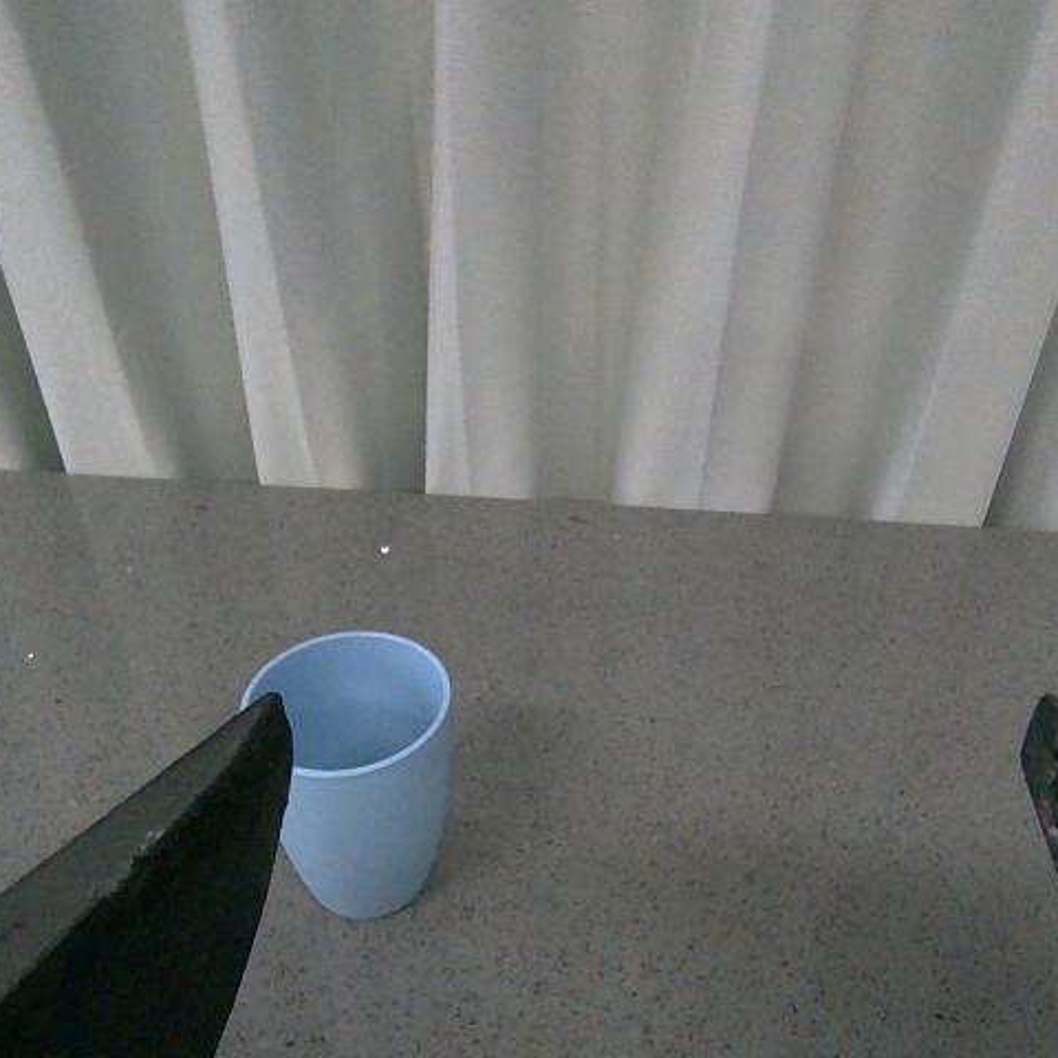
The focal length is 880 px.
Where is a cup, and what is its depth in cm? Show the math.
Pixel: (364, 695)
Opposite edges: (328, 636), (408, 902)
Apparent size = √((408 − 328)² + (902 − 636)²) = 278 px
Actual size ≈ 11.8 cm
Distance from the camera = focal length × actual size ÷ apparent size = 880 × 11.8 ÷ 278 = 37.4 cm
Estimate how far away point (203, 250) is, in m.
0.611
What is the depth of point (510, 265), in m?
0.576
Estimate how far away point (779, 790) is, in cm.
44.4
